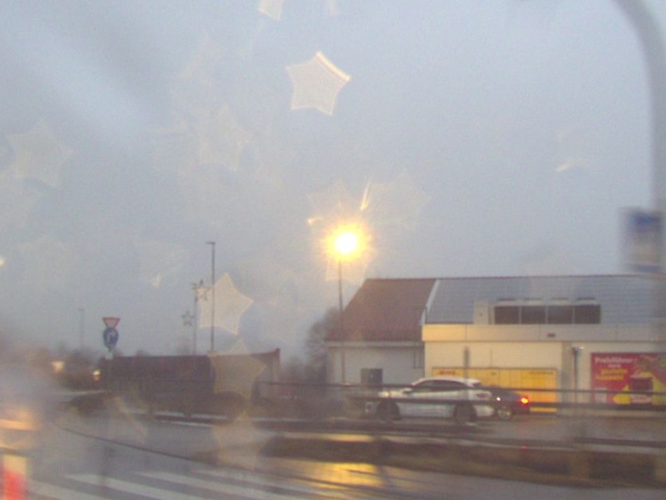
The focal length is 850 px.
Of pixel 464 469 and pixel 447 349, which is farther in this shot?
pixel 447 349

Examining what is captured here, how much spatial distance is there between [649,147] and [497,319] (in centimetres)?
3015

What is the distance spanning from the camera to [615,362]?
3764 cm

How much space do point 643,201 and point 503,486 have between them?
4019mm

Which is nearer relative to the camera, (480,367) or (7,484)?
(7,484)

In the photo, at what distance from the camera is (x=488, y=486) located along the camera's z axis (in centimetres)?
1146

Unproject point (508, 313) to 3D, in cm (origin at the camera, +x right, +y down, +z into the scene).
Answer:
(829, 298, 4022)

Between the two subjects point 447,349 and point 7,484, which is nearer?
point 7,484

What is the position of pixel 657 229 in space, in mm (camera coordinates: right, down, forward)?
(4060, -230, 10867)

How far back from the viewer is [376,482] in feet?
39.3

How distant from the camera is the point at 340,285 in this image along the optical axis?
30718mm

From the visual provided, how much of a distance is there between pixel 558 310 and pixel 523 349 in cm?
267

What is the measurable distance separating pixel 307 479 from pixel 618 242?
17.6 feet

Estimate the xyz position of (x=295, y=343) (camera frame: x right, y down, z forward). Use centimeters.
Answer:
(-102, 249, 2304)

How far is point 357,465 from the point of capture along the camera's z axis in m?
13.8

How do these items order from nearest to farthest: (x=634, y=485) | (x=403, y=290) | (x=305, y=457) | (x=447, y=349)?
(x=634, y=485) → (x=305, y=457) → (x=447, y=349) → (x=403, y=290)

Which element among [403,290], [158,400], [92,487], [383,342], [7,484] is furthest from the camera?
[403,290]

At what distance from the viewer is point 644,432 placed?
42.3ft

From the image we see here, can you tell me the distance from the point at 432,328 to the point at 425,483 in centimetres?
2803

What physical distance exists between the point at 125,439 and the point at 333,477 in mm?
6816

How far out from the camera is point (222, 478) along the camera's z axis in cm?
1200

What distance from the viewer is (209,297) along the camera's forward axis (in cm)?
4640

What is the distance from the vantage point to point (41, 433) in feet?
19.5
